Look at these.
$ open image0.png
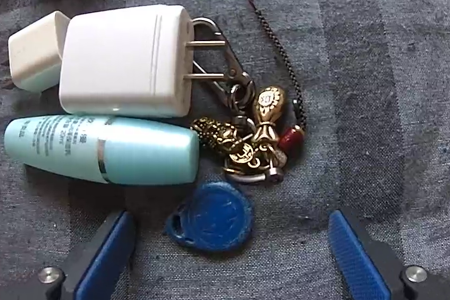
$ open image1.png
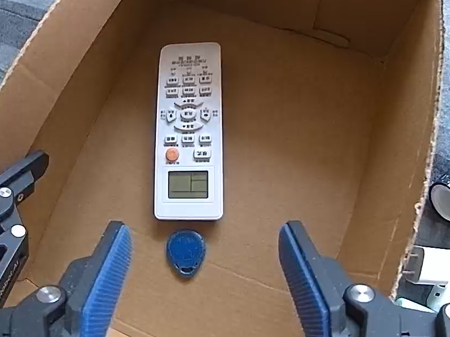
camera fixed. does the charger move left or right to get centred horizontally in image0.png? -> right
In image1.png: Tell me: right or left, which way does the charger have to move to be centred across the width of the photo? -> left
